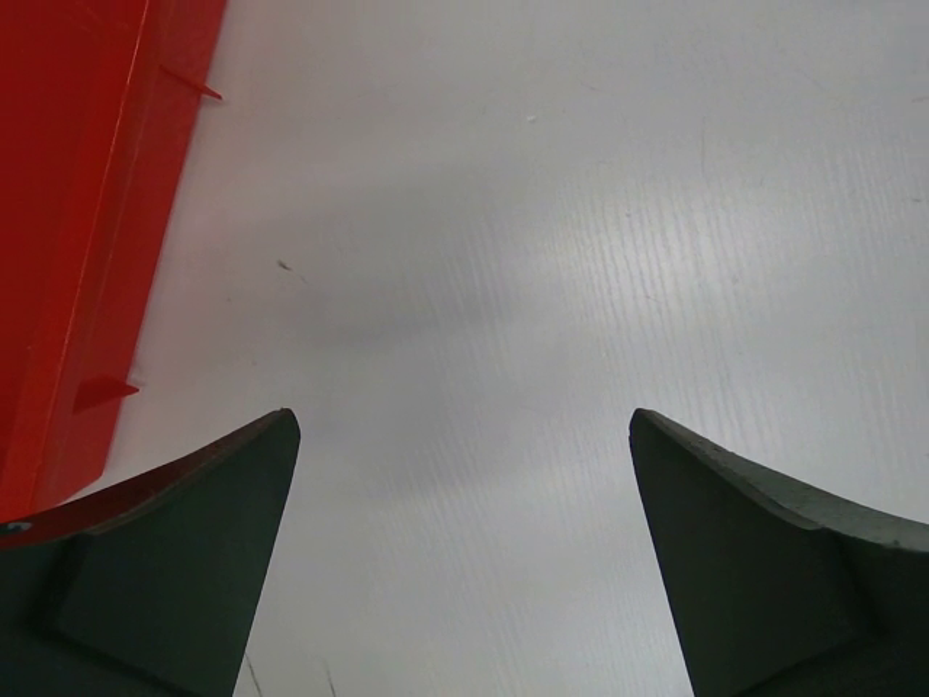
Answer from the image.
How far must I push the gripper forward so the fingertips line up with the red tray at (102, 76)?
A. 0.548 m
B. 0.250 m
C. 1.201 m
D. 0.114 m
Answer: D.
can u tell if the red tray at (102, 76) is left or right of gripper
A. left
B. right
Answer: A.
